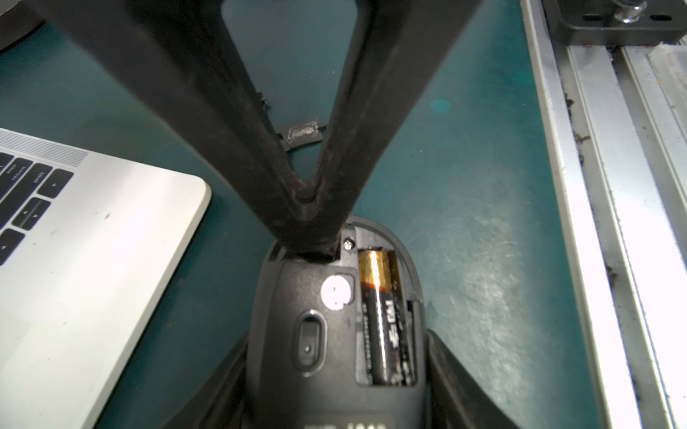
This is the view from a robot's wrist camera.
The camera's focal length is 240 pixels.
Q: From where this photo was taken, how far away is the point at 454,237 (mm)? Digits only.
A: 112
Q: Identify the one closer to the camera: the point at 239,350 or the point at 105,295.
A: point at 239,350
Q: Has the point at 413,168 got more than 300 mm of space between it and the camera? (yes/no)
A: no
